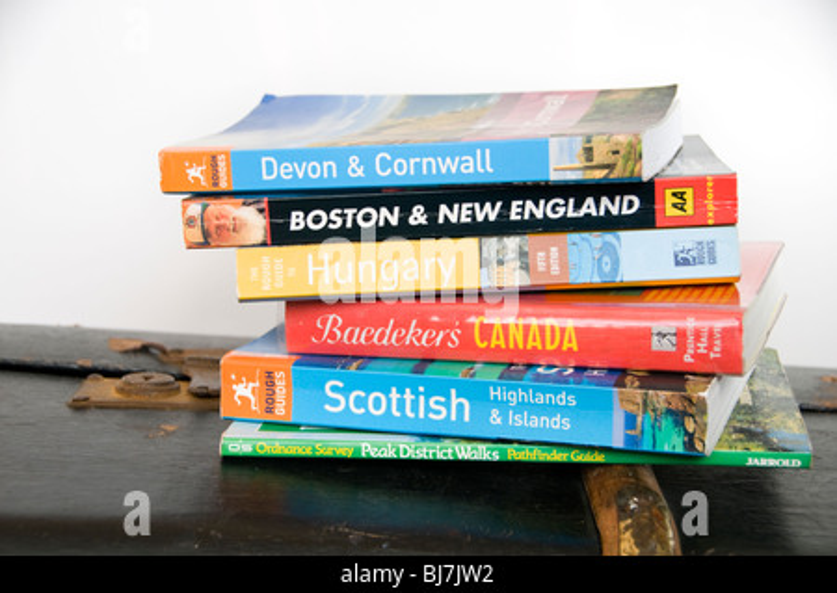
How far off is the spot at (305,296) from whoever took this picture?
approximately 700 millimetres
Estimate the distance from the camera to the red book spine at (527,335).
approximately 681 millimetres
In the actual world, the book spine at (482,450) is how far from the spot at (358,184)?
approximately 119 millimetres
